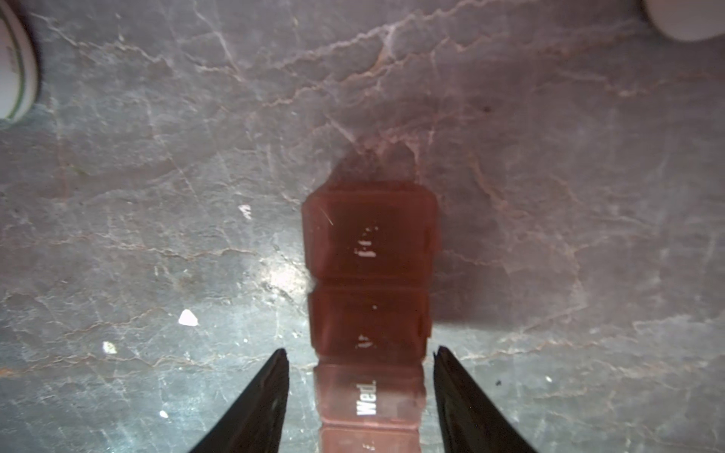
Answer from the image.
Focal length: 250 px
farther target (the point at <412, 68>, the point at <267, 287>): point at <267, 287>
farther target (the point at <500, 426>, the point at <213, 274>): point at <213, 274>
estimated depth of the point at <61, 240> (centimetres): 11
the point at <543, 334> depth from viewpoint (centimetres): 11
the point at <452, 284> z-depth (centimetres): 10
